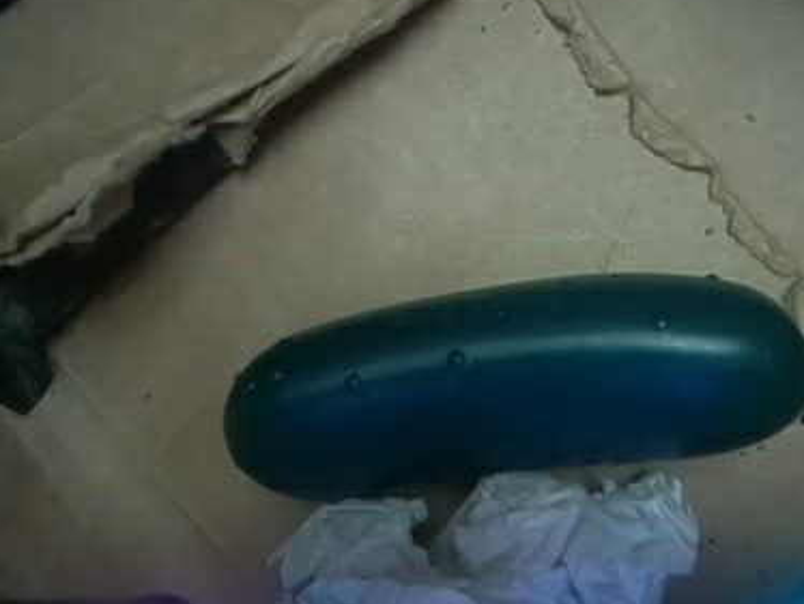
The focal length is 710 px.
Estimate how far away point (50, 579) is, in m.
0.107
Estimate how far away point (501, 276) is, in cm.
10.4
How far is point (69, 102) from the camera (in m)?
0.100
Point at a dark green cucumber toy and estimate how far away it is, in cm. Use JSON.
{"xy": [544, 375], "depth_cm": 8.5}
